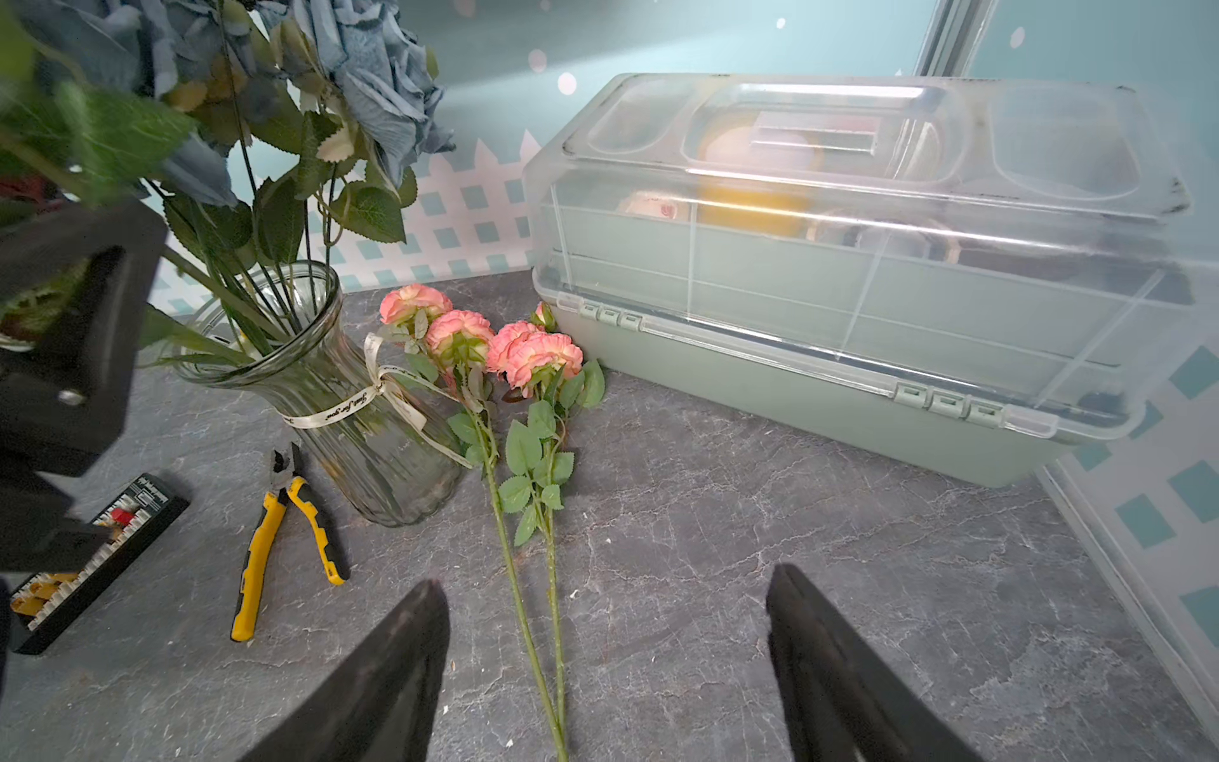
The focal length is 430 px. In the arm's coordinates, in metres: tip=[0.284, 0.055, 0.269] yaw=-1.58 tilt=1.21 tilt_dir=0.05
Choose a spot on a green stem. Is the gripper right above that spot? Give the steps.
Green stem: at (484, 430)
Where the gripper would land: (656, 732)
Gap right in the image ≈ -0.151 m
Gap up in the image ≈ 0.218 m
Image right, in the arm's axes = (cos(yaw), sin(yaw)) = (cos(-1.58), sin(-1.58)) = (-0.009, -1.000)
Image up, in the arm's axes = (-sin(yaw), cos(yaw)) = (1.000, -0.009)
Move = gap right · image right + gap up · image up = -0.151 · (-0.009, -1.000) + 0.218 · (1.000, -0.009) = (0.219, 0.149) m
Goal = tip + move = (0.284, 0.055) + (0.219, 0.149) = (0.503, 0.204) m
Distance to move = √(0.219² + 0.149²) = 0.265 m
Lined up (within 0.02 m)? 0.265 ≥ 0.02, so no
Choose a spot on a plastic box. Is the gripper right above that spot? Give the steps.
Plastic box: at (916, 265)
Where the gripper would land: (656, 732)
Gap right in the image ≈ 0.176 m
Gap up in the image ≈ 0.187 m
Image right, in the arm's axes = (cos(yaw), sin(yaw)) = (cos(-1.58), sin(-1.58)) = (-0.009, -1.000)
Image up, in the arm's axes = (-sin(yaw), cos(yaw)) = (1.000, -0.009)
Move = gap right · image right + gap up · image up = 0.176 · (-0.009, -1.000) + 0.187 · (1.000, -0.009) = (0.185, -0.178) m
Goal = tip + move = (0.284, 0.055) + (0.185, -0.178) = (0.469, -0.123) m
Distance to move = √(0.185² + (-0.178)²) = 0.257 m
Lined up (within 0.02 m)? 0.257 ≥ 0.02, so no
